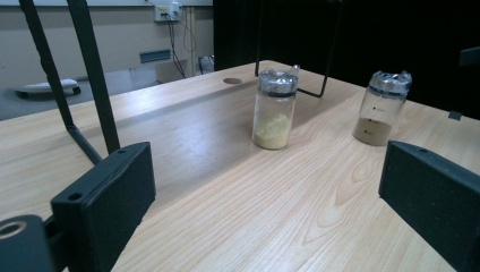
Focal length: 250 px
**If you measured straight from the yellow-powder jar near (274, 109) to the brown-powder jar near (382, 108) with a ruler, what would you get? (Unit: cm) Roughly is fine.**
20 centimeters

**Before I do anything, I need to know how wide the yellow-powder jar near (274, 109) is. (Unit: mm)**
63 millimeters

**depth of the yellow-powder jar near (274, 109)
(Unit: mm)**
384 millimeters

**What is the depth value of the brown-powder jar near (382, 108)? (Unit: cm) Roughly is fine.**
42 centimeters

